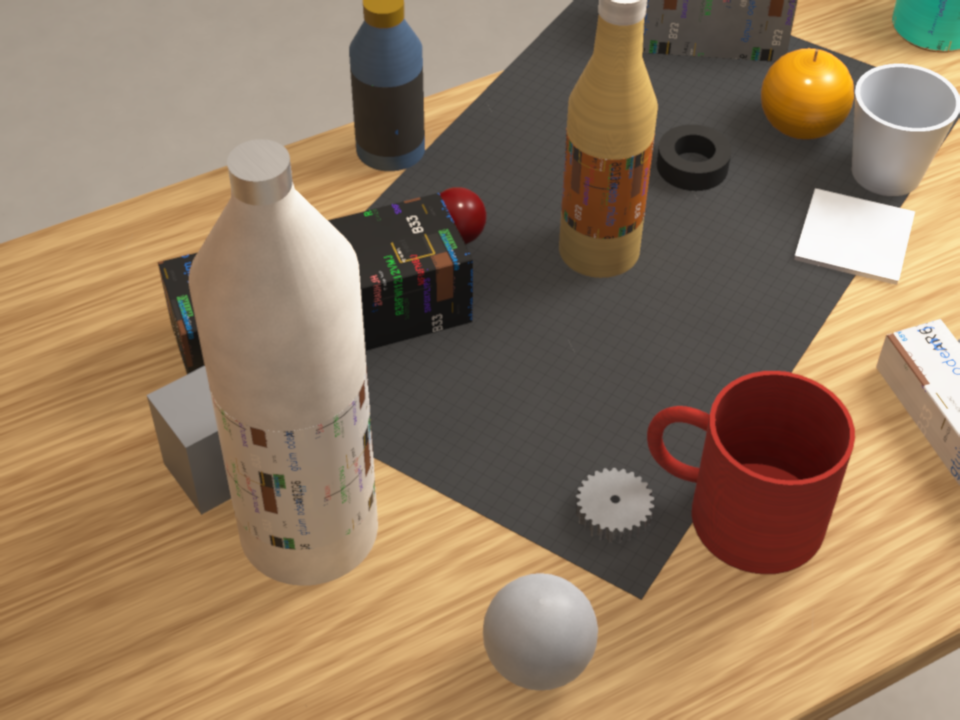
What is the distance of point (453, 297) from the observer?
1.053 metres

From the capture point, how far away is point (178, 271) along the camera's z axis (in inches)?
40.19

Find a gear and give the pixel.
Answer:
(614, 505)

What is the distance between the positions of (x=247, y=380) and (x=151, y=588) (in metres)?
0.211

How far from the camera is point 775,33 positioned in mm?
1251

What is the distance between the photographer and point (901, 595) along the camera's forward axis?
0.938m

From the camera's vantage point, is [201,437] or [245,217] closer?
[245,217]

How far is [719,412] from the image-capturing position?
927mm

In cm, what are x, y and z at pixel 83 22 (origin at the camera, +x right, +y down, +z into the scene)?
(-68.0, -57.9, 260.8)

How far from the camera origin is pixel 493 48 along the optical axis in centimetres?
257.1

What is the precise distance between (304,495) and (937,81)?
1.961ft

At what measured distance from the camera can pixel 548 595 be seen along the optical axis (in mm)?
859

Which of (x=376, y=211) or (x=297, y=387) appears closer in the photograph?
(x=297, y=387)

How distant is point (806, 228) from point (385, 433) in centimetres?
36.2

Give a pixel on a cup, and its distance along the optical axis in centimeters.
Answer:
[893, 147], 112.3 centimeters

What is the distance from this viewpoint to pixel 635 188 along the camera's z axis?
1051mm

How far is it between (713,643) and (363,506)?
0.226m

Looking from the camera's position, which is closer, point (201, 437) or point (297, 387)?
point (297, 387)

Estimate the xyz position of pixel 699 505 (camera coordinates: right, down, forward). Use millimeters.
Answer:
(137, 91, 948)
